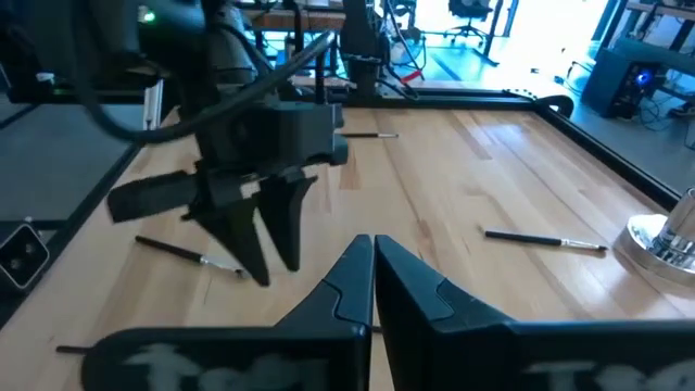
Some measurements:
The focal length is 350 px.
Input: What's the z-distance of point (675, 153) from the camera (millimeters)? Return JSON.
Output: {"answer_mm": 2502}
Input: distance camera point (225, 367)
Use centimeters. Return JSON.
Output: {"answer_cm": 3.4}
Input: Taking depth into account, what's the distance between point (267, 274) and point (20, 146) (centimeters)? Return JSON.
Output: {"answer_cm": 257.0}
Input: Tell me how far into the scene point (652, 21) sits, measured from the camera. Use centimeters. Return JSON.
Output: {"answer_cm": 304.3}
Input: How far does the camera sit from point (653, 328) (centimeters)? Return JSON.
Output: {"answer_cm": 3.6}
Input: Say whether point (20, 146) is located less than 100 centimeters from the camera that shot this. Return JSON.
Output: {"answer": false}
